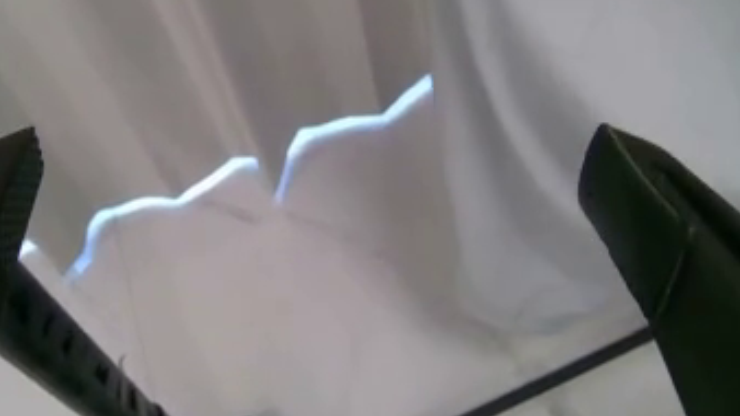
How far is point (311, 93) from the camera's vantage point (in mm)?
1270

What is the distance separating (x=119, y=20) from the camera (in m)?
0.988

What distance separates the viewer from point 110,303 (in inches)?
47.32

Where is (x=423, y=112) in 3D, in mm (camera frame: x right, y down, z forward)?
(97, -181, 1375)

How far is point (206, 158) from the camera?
4.201 ft

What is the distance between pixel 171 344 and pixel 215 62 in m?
0.465

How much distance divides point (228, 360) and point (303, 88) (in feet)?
1.578

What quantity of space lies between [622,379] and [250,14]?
74.3cm

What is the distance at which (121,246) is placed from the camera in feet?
4.159

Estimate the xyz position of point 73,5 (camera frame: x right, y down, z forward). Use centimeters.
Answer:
(-41.4, -28.4, 93.5)

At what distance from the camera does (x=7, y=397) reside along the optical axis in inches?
44.14

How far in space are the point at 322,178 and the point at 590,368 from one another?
0.538 m

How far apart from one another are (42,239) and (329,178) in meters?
0.517

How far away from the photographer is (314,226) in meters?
1.249

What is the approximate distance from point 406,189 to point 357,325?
0.889 ft

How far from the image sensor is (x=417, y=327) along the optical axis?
1.120m

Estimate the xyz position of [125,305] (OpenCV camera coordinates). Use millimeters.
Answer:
(-422, 170, 1196)

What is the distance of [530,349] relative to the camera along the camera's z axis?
1.077 m
